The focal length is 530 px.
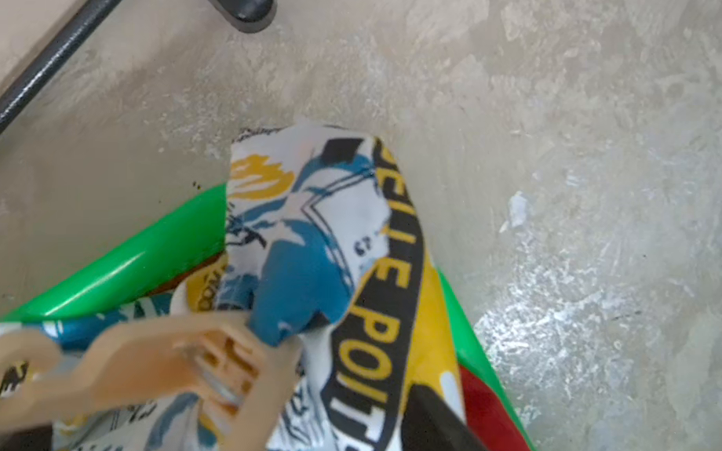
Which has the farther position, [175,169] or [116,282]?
[175,169]

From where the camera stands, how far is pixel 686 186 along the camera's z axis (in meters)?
0.311

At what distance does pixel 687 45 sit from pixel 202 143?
0.248 metres

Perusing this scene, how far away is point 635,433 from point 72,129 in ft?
1.055

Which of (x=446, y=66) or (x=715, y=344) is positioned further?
(x=715, y=344)

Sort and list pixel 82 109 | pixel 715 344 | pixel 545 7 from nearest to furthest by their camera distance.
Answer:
pixel 82 109, pixel 545 7, pixel 715 344

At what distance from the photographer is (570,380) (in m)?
0.315

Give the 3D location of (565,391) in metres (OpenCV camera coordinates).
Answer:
(0.095, 0.073, 0.316)

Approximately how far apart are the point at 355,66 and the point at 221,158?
0.084m

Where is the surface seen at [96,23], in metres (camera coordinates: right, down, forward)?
(-0.138, -0.098, 0.245)

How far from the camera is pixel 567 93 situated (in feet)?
0.972

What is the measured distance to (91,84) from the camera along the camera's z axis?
26.0cm

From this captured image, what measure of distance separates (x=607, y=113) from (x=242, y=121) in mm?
184

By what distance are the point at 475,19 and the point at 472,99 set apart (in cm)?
3.9

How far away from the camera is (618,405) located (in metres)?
0.320

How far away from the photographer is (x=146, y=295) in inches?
8.44

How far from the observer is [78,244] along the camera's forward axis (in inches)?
10.69

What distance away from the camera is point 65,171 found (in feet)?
0.868

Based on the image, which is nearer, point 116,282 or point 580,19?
point 116,282

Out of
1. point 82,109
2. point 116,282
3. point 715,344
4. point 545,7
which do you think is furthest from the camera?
point 715,344

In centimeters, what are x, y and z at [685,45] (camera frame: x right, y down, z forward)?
(15.6, -8.7, 30.1)

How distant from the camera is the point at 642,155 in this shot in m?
0.306

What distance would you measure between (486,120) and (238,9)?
138mm
